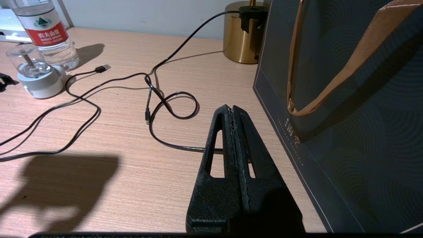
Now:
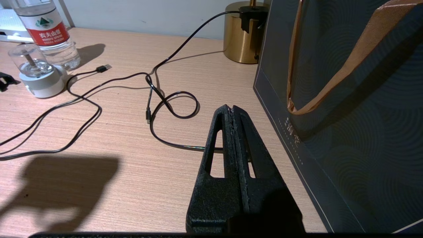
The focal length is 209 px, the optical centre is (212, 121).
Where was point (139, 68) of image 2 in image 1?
[138, 68]
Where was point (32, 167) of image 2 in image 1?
[30, 168]
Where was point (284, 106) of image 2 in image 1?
[284, 107]
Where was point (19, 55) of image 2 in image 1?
[17, 55]
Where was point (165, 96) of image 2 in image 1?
[164, 96]
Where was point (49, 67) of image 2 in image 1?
[48, 67]
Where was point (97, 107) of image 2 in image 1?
[96, 108]
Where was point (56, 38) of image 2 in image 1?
[54, 38]
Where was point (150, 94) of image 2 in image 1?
[149, 95]
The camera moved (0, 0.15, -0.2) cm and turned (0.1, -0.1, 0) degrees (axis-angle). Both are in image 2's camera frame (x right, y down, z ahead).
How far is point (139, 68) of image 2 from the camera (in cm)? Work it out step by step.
Match in image 1: (138, 68)
Lens distortion: small
With the camera's turn undone = (138, 68) rotated by (-0.1, 0.1, 0) degrees = (138, 68)
Disparity in x = 138 − 139 = -1 px, too small to triangulate
Estimated depth ≈ 48.5 cm
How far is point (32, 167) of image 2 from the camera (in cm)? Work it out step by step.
Match in image 1: (30, 168)
Lens distortion: too large to triangulate
Estimated depth ≈ 30.3 cm
